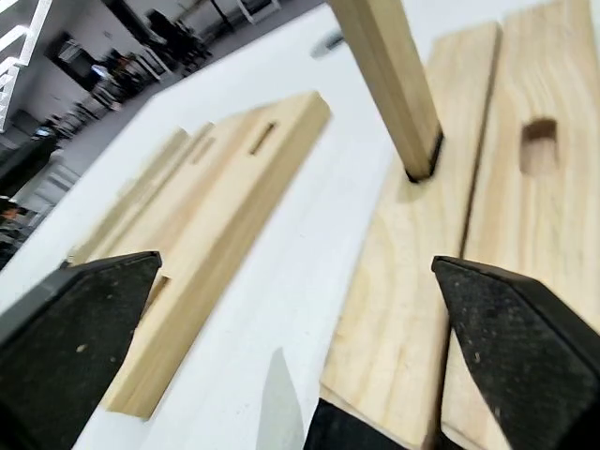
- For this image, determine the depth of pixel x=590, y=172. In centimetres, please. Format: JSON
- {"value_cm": 9.5}
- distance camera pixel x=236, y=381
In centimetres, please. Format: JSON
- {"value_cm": 14.4}
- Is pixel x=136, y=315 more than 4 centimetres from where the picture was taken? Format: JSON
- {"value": true}
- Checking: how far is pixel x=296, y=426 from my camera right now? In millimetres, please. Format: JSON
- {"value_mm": 116}
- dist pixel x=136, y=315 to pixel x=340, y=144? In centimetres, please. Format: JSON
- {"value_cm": 17.8}
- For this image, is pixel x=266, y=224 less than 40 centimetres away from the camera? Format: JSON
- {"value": true}
